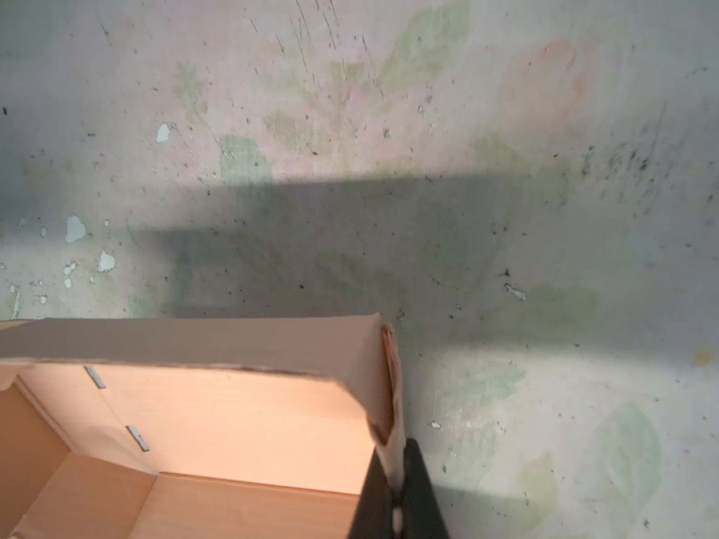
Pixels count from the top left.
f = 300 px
camera range to the point at (666, 407): 12.1 cm
the point at (145, 36) vs the point at (113, 426) nearer camera: The point at (113, 426)
the point at (434, 364) depth value: 15.7 cm
depth of the point at (434, 225): 15.4 cm
the point at (349, 276) depth estimate: 17.1 cm
lens-to-point at (613, 415) distance: 12.9 cm
the point at (113, 426) ↔ the point at (349, 276) distance: 13.9 cm
